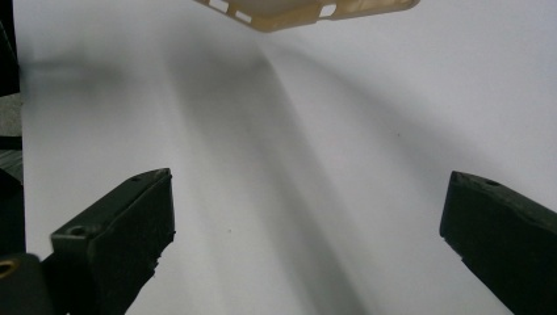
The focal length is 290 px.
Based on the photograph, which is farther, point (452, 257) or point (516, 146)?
point (516, 146)

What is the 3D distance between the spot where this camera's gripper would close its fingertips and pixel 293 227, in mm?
70

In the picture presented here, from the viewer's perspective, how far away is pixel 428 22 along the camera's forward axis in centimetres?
22.8

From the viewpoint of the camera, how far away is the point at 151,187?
0.076 meters

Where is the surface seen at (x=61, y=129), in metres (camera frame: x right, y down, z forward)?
(-0.192, -0.025, 0.250)

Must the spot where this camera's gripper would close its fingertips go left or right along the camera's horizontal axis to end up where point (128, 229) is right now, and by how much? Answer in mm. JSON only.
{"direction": "left", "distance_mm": 44}

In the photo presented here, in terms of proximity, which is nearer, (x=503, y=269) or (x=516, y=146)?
(x=503, y=269)

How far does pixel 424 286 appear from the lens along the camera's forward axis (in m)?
0.146

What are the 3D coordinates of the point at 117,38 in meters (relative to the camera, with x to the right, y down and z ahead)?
(-0.167, -0.124, 0.296)

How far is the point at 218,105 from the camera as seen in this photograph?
9.00 inches

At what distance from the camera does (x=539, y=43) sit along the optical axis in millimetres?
201

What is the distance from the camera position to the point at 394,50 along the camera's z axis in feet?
0.726

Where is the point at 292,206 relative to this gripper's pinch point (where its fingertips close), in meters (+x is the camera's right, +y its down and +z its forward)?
(0.000, 0.024, 0.067)

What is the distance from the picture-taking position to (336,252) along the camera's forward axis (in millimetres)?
162

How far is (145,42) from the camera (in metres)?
0.284

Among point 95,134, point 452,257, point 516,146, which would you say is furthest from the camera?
point 95,134

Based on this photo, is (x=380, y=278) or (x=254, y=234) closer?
(x=380, y=278)

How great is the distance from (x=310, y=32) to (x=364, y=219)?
168 millimetres

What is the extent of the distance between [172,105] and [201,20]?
0.104m

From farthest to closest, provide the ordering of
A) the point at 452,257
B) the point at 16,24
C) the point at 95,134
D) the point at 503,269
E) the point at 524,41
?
the point at 16,24, the point at 95,134, the point at 524,41, the point at 452,257, the point at 503,269

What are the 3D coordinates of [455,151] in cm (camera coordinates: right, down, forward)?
(11.0, -0.4, 17.6)

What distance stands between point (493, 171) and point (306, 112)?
0.121m

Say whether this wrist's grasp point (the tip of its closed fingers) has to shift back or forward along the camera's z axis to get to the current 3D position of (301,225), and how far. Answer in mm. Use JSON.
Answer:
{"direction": "forward", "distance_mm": 60}

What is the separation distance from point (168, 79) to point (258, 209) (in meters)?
0.151

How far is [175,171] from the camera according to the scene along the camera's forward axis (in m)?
0.208

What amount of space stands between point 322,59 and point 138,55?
0.588ft
